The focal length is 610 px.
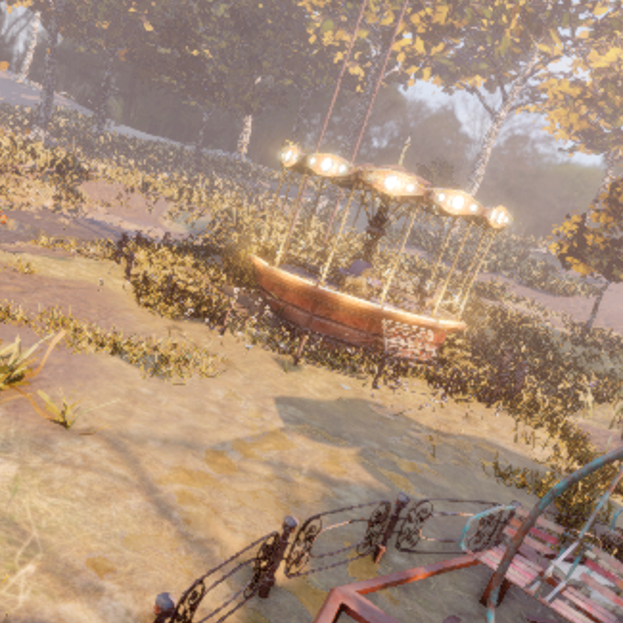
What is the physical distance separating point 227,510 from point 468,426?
8.80 meters

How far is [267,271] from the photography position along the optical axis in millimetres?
20428

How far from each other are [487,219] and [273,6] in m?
56.1

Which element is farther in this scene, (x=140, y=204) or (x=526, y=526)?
(x=140, y=204)

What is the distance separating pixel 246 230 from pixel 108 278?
15600 mm

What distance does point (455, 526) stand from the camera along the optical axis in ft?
31.2

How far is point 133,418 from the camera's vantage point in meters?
9.02

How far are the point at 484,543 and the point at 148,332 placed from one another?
8362 mm

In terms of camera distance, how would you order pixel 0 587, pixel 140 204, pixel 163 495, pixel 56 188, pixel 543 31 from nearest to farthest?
pixel 0 587 → pixel 163 495 → pixel 56 188 → pixel 140 204 → pixel 543 31

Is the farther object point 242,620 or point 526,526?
point 242,620

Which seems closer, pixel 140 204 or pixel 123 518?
pixel 123 518

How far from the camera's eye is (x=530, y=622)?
7824 millimetres

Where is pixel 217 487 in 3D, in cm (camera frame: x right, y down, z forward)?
(-130, 242, 808)

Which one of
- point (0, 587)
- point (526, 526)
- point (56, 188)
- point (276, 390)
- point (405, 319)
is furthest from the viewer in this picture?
point (56, 188)

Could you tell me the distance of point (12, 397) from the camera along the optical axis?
7.48m

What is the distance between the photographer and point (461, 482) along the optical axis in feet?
37.1

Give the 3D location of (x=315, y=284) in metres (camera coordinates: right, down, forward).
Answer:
(-0.01, -0.75, 19.42)

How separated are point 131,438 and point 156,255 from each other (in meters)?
11.7

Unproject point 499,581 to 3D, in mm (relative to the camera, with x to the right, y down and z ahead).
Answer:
(782, 1161, 2676)

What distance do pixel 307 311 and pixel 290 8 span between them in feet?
189

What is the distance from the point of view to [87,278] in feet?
53.8

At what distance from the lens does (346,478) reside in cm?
977

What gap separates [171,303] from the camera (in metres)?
15.9
